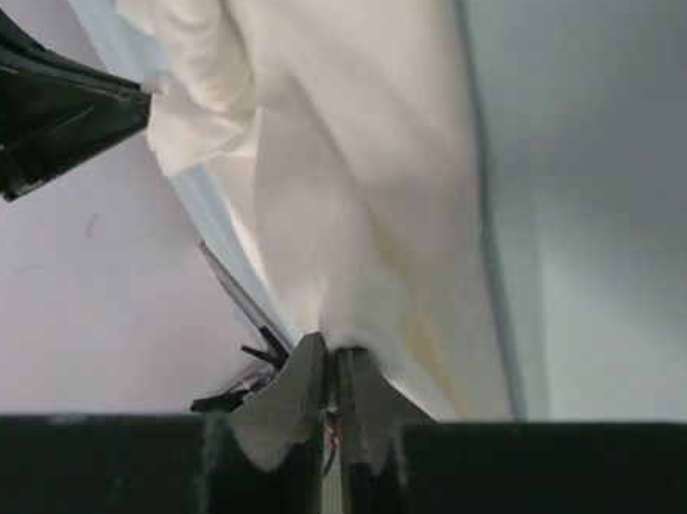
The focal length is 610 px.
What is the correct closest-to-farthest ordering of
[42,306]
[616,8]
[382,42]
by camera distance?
[616,8] < [382,42] < [42,306]

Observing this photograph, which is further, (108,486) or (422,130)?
(422,130)

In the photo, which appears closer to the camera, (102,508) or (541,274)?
(102,508)

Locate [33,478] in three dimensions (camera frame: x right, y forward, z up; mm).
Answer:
(-18, 36, -13)

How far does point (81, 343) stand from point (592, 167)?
2.961 ft

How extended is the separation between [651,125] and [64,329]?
0.90 metres

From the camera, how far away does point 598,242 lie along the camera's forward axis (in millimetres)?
143

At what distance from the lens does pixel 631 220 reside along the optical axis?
0.424 ft

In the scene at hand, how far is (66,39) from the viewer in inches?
27.58

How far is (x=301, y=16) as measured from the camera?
6.89 inches

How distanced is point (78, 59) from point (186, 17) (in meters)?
0.58

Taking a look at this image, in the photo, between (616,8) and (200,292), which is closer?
(616,8)

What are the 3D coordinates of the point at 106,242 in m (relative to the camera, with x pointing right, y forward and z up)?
(-0.328, 0.852, 0.021)

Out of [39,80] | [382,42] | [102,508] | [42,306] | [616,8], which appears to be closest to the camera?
[102,508]

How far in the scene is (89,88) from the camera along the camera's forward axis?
0.30m

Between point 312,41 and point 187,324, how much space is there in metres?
0.87

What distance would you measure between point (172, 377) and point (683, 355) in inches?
38.14

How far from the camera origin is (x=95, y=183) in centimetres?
80.4

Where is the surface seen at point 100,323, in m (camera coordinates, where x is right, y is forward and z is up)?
(-0.357, 0.907, -0.097)

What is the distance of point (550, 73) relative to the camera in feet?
0.41

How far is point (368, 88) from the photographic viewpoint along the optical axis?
0.17 meters

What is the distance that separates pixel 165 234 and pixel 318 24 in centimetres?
76.8

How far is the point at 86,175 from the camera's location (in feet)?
2.60
